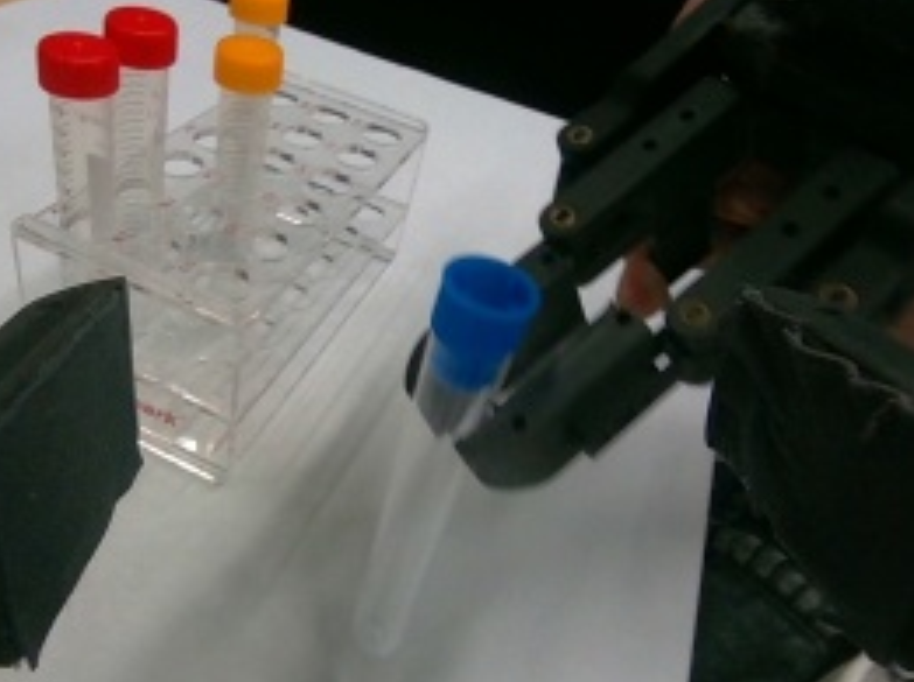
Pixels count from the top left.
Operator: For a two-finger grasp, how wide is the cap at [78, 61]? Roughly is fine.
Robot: 0.02 metres
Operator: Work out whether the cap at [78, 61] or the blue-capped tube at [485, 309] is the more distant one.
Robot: the cap
